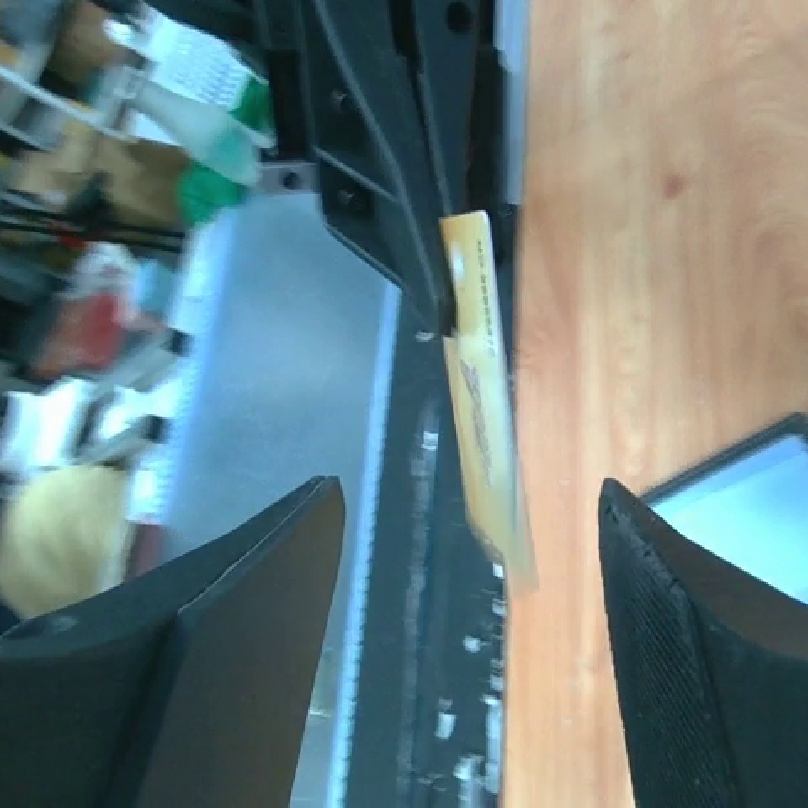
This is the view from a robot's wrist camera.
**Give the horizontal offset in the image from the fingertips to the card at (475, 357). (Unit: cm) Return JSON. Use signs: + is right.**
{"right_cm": 0.2}

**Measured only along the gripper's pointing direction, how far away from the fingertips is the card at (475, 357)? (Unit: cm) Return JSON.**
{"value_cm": 4.0}

